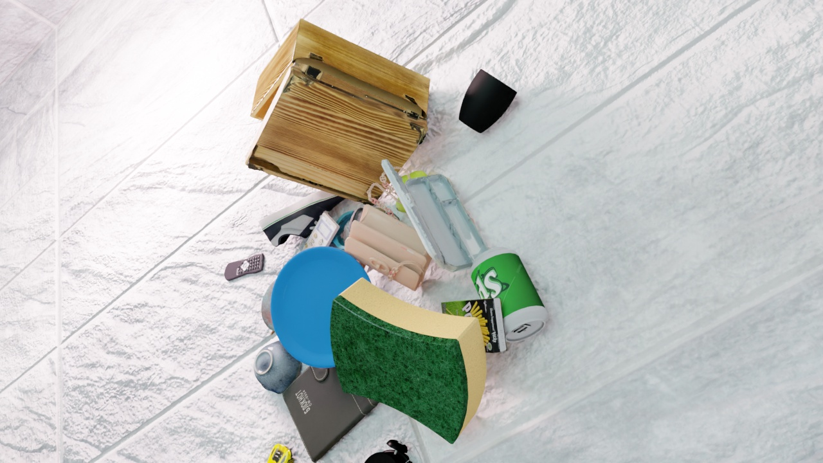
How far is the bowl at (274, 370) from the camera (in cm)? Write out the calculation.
Opposite edges: (259, 351), (291, 383)
True size ~ 9.2 cm
Apparent size = sqrt((291 - 259)**2 + (383 - 351)**2) = 45 px
Focal length ~ 590 px
Depth = focal length * true size / apparent size = 590 * 9.2 / 45 = 120.6 cm
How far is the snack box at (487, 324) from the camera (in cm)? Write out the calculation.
Opposite edges: (441, 312), (502, 312)
True size ~ 9.6 cm
Apparent size = 502 - 441 = 61 px
Depth = focal length * true size / apparent size = 590 * 9.6 / 61 = 92.9 cm
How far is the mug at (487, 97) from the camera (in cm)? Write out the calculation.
Opposite edges: (498, 79), (468, 126)
True size ~ 10.7 cm
Apparent size = sqrt((498 - 468)**2 + (126 - 79)**2) = 56 px
Depth = focal length * true size / apparent size = 590 * 10.7 / 56 = 112.7 cm
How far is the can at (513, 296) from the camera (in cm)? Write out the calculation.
Opposite edges: (486, 250), (530, 336)
True size ~ 15.5 cm
Apparent size = sqrt((530 - 486)**2 + (336 - 250)**2) = 97 px
Depth = focal length * true size / apparent size = 590 * 15.5 / 97 = 94.3 cm
